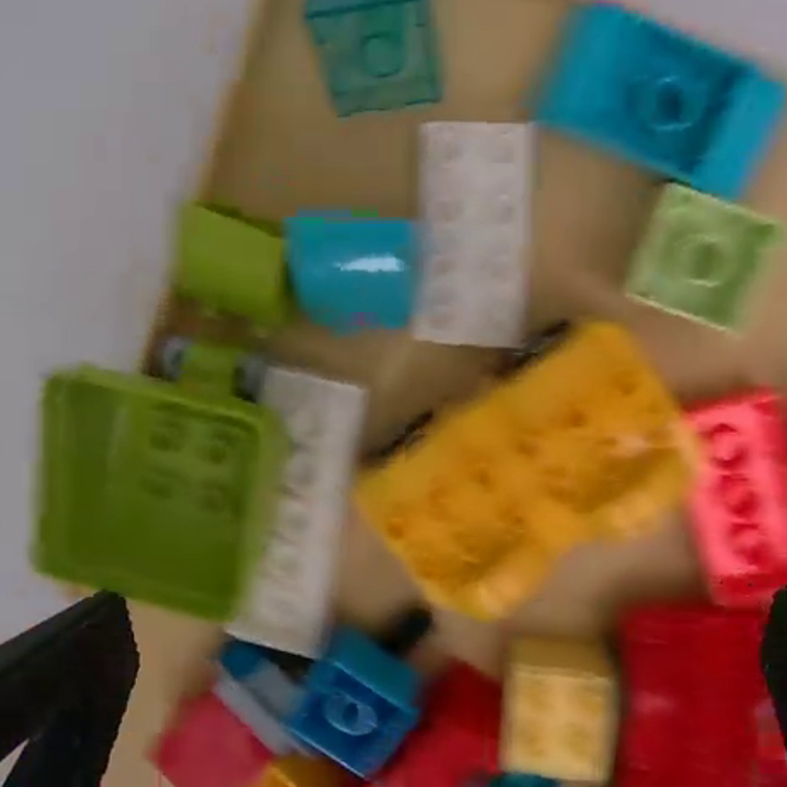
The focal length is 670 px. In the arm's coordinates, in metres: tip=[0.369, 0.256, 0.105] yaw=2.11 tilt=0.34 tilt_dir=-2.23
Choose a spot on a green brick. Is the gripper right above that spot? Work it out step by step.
Green brick: pixel (701, 256)
Going straight down, the gripper lands at: (494, 454)
Offset right in the image ≈ 0.057 m
Offset up in the image ≈ 0.057 m
Image right, in the arm's axes = (cos(yaw), sin(yaw)) = (cos(2.11), sin(2.11)) = (-0.513, 0.858)
Image up, in the arm's axes = (-sin(yaw), cos(yaw)) = (-0.858, -0.513)
Move = offset right · image right + offset up · image up = 0.057 · (-0.513, 0.858) + 0.057 · (-0.858, -0.513) = (-0.078, 0.020) m
New position = tip + move = (0.369, 0.256) + (-0.078, 0.020) = (0.291, 0.276) m
Length of the move = √((-0.078)² + 0.020²) = 0.081 m
Lined up (within 0.02 m)? 0.081 ≥ 0.02, so no
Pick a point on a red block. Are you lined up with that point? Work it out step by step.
Red block: pixel (759, 540)
Going straight down, the gripper lands at: (494, 454)
Offset right in the image ≈ 0.082 m
Offset up in the image ≈ -0.030 m
Image right, in the arm's axes = (cos(yaw), sin(yaw)) = (cos(2.11), sin(2.11)) = (-0.513, 0.858)
Image up, in the arm's axes = (-sin(yaw), cos(yaw)) = (-0.858, -0.513)
Move = offset right · image right + offset up · image up = 0.082 · (-0.513, 0.858) + (-0.030) · (-0.858, -0.513) = (-0.016, 0.086) m
New position = tip + move = (0.369, 0.256) + (-0.016, 0.086) = (0.353, 0.342) m
Length of the move = √((-0.016)² + 0.086²) = 0.087 m
Lined up (within 0.02 m)? 0.087 ≥ 0.02, so no
